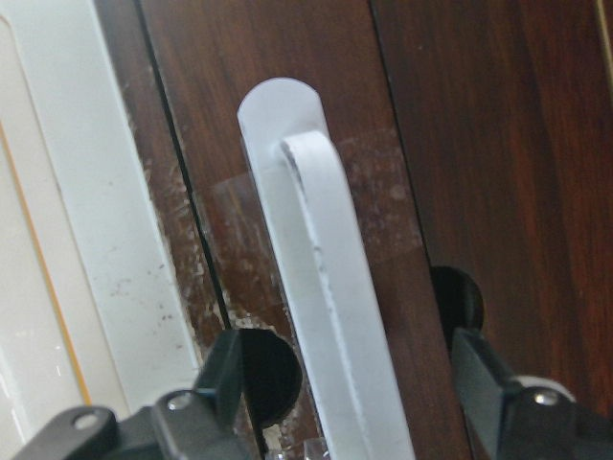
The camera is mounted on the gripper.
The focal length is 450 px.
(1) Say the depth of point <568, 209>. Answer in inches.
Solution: 7.3 in from the camera.
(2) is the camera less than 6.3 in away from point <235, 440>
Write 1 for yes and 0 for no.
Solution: 1
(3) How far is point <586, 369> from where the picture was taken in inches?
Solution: Roughly 7.6 in from the viewpoint.
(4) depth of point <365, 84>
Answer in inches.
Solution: Looks like 6.5 in.
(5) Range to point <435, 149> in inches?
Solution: 6.8 in from the camera.
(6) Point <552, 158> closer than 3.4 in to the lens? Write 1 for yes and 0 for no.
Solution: 0
